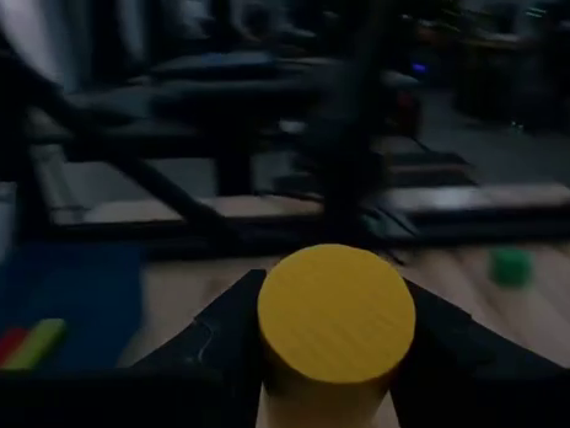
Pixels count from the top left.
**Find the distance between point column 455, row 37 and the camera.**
Approximately 4679 mm.

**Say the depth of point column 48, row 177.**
Approximately 441 mm.

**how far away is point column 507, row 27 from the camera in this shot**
Approximately 4250 mm.

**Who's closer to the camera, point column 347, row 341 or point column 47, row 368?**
Point column 347, row 341.

